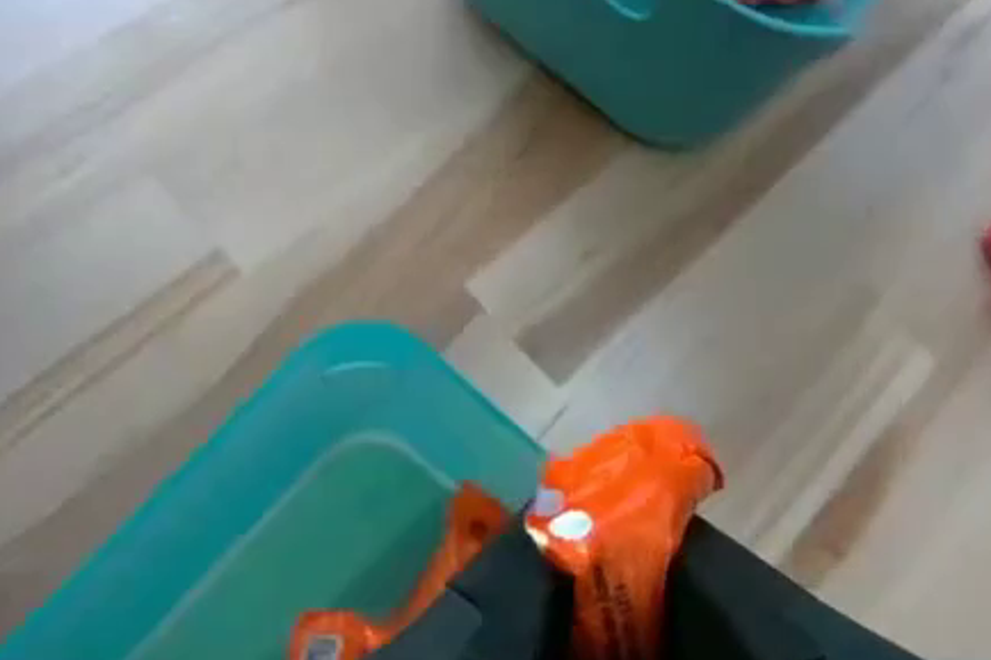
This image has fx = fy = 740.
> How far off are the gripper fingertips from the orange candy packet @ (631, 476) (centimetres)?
2.5
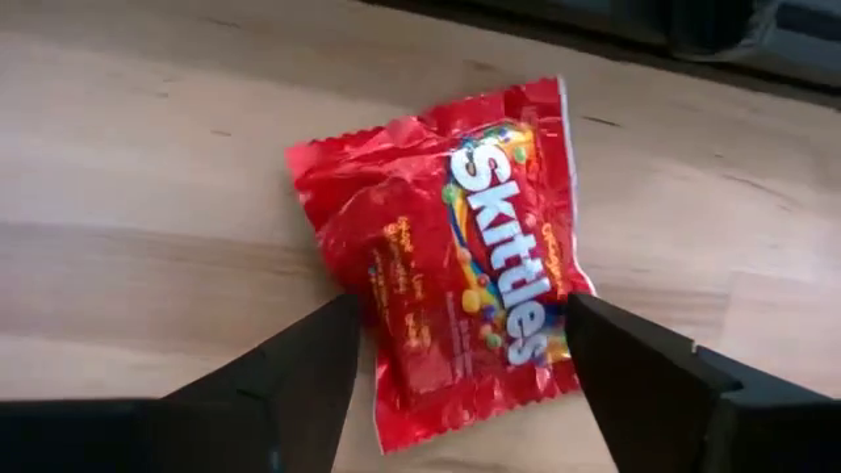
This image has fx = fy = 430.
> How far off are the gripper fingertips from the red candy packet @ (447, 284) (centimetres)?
1.1
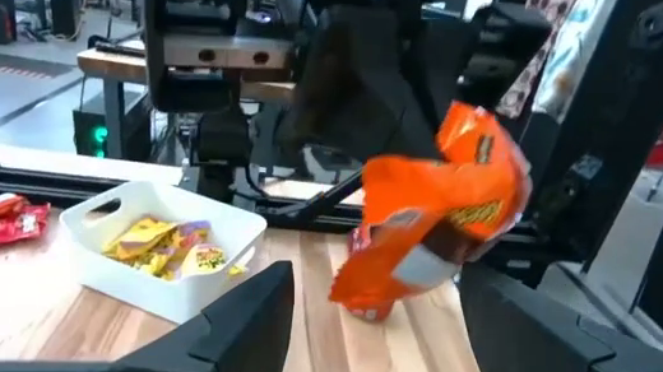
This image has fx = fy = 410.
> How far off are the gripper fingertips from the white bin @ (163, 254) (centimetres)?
44.5
